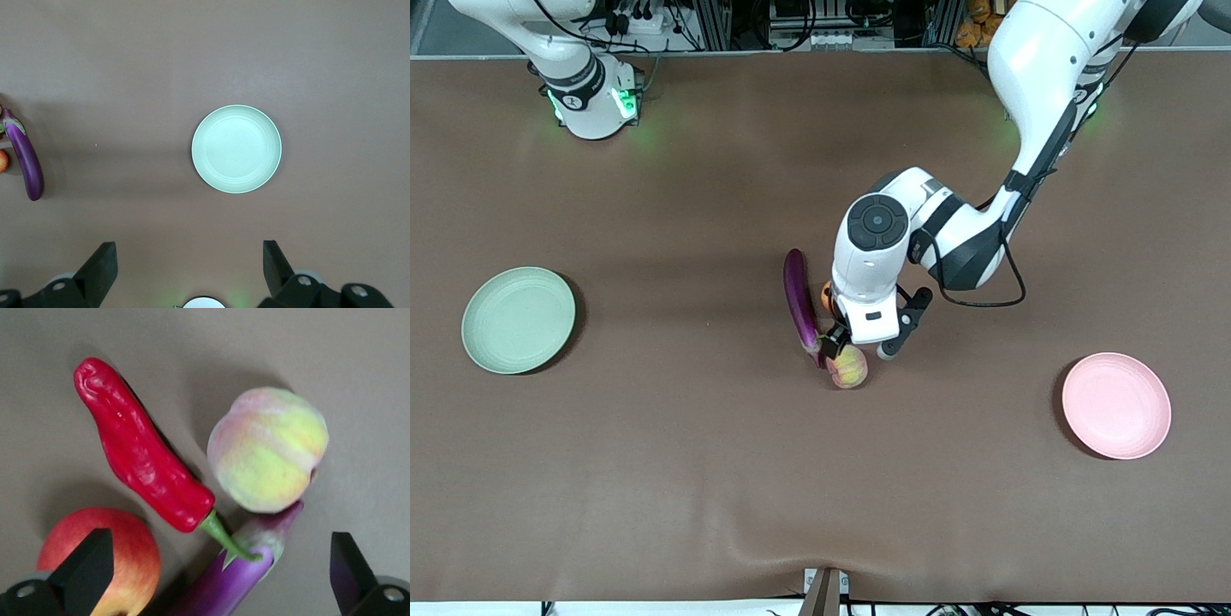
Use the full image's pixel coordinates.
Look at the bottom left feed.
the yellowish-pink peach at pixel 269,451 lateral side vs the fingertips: right
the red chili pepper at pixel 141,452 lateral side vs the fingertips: left
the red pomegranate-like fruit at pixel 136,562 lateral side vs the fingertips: left
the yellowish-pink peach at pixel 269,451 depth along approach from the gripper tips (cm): 5
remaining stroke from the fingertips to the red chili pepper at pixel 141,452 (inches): 3
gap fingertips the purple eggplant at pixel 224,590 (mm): 117
